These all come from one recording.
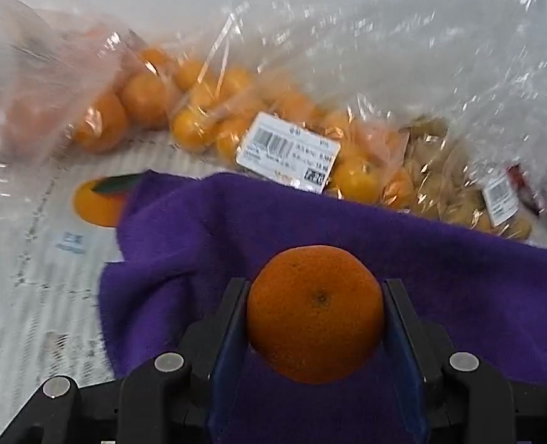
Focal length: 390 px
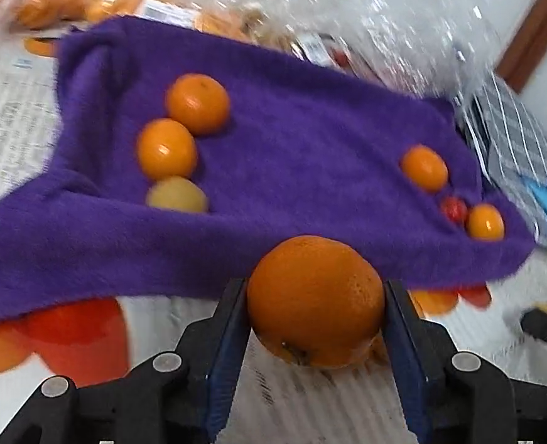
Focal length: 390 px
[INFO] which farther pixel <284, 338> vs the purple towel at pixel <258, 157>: The purple towel at pixel <258, 157>.
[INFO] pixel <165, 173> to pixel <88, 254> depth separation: 5.3 centimeters.
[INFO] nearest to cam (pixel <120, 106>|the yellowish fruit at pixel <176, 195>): The yellowish fruit at pixel <176, 195>.
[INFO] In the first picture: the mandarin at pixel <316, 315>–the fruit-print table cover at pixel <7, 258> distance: 16.8 centimeters.
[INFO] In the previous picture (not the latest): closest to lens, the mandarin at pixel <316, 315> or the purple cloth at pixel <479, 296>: The mandarin.
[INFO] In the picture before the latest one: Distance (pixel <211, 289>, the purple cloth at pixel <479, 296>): 16.4 centimeters.
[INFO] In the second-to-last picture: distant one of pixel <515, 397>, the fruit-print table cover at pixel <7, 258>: The fruit-print table cover at pixel <7, 258>.
